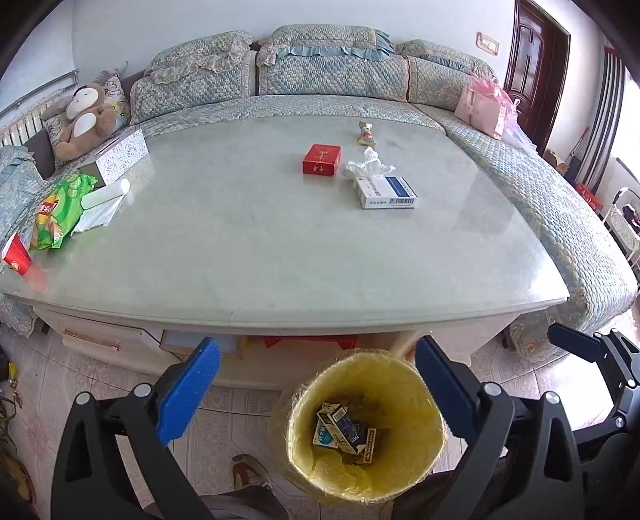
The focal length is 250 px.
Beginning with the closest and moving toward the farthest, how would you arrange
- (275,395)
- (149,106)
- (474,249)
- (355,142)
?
(474,249) < (355,142) < (275,395) < (149,106)

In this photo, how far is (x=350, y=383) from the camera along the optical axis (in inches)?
18.46

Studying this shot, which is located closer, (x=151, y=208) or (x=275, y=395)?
(x=151, y=208)

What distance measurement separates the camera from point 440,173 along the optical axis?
439 mm

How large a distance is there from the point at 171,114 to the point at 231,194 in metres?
1.392

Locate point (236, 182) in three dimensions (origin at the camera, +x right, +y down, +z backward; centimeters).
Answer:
(-14.0, -15.0, -38.9)

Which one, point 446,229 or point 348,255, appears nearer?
point 348,255

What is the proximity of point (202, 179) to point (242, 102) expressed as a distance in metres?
0.976

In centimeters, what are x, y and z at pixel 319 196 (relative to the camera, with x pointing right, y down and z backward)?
(0.4, -11.0, -35.9)

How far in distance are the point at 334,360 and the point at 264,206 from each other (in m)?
0.260

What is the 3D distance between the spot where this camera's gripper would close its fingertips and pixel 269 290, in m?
0.133

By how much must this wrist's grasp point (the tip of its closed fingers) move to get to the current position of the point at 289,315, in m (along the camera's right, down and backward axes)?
(-0.028, 0.011, -0.106)

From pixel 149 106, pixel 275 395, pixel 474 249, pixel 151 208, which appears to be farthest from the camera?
pixel 149 106

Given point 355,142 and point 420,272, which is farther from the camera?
point 355,142

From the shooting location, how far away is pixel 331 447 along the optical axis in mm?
460

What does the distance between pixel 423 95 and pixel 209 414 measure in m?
1.923

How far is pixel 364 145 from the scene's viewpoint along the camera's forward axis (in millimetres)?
503

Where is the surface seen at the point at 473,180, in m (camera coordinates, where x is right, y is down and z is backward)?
(0.345, -0.197, -0.438)

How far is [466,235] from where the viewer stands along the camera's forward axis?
1.042ft

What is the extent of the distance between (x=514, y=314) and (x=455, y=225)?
0.162 metres

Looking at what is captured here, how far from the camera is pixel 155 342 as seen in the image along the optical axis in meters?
0.426

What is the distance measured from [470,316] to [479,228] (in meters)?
0.175

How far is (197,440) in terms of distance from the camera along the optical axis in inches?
19.20

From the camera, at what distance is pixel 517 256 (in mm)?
296

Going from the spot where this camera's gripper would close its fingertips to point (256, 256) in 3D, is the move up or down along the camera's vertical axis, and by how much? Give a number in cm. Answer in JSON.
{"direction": "up", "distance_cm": 5.0}

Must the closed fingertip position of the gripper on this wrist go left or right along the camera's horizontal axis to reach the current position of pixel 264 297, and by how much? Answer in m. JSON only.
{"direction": "left", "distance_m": 0.055}

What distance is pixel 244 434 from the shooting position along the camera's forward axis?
0.516 metres
